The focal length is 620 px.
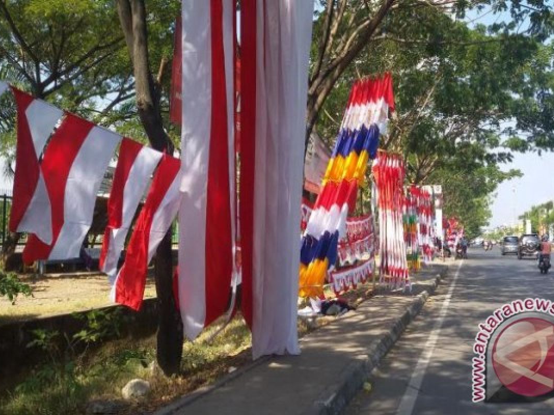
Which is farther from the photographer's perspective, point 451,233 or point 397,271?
point 451,233

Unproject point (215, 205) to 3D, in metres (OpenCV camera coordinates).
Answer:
(-0.59, -0.02, 5.98)

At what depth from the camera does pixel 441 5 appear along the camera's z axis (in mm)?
13244

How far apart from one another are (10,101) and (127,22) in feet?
22.9

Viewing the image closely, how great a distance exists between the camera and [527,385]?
6001 mm

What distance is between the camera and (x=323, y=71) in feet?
36.5

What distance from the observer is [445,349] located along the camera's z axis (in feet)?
28.1

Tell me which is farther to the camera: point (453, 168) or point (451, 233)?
point (451, 233)

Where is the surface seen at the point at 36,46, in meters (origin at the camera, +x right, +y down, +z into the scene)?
(-6.62, -4.43, 17.10)

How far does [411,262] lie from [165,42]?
10472mm

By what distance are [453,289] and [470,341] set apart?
9.63m

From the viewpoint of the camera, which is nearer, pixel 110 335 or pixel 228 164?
pixel 228 164

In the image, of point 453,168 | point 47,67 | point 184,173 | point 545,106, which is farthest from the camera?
point 453,168

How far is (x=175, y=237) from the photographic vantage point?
16.6 metres

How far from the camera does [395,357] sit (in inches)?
325

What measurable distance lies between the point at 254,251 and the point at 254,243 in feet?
0.30

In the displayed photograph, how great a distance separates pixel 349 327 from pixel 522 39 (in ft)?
24.0

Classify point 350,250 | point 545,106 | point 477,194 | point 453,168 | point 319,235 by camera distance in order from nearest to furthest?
point 319,235 < point 350,250 < point 545,106 < point 453,168 < point 477,194

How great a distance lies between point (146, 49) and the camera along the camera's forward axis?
644 centimetres

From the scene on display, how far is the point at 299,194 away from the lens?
7.10 meters

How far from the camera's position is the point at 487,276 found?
912 inches

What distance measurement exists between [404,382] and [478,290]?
11.5m

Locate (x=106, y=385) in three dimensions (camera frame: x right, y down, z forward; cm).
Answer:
(-173, 180, 630)
